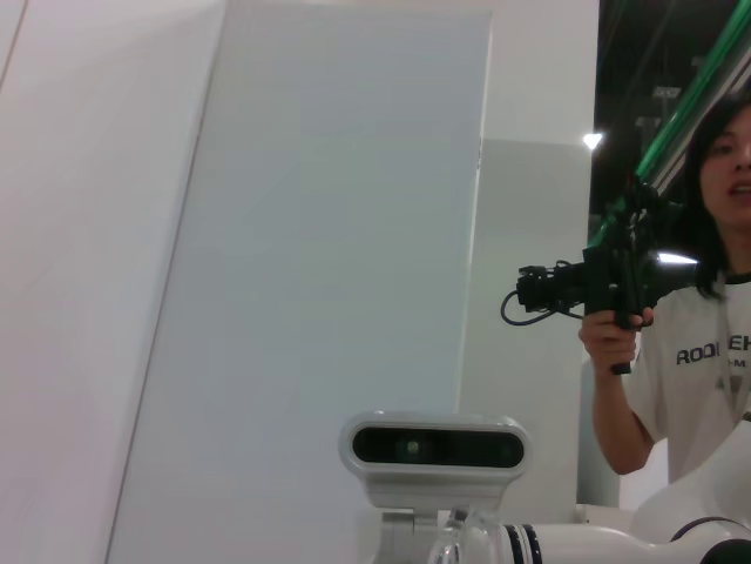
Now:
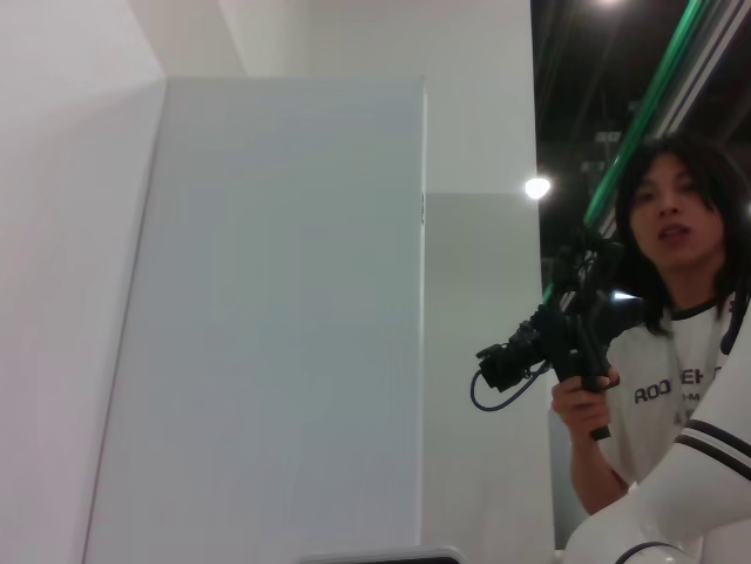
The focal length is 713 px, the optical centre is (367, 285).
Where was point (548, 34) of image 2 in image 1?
out of view
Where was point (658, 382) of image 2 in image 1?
[703, 345]
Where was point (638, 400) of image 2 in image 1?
[680, 361]
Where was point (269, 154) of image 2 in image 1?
[326, 86]
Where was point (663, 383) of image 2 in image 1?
[708, 347]
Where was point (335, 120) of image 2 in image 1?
[395, 55]
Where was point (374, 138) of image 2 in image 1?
[435, 75]
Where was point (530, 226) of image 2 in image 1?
[582, 179]
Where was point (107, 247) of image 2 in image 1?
[163, 170]
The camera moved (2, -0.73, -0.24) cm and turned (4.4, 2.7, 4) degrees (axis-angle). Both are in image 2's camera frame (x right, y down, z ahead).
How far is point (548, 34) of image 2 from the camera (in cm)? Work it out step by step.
Same point in image 1: out of view, so can't triangulate
Depth ≈ 394.5 cm
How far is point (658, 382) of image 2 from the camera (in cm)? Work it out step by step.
Same point in image 1: (703, 345)
Lens distortion: small
With the camera's turn undone = (703, 345) rotated by (-4.4, -2.7, -4) degrees = (671, 376)
Parallax in x = 671 − 658 = 13 px
Pixels from centre = 671 − 367 = 304 px
Depth = (focal length × move right − pixels from centre × move ahead) ÷ parallax = (713 × 2 − 304 × (-0.24)) ÷ 13 = (1426 − (-72.96)) ÷ 13 = 1498.96 ÷ 13 = 115.3 cm
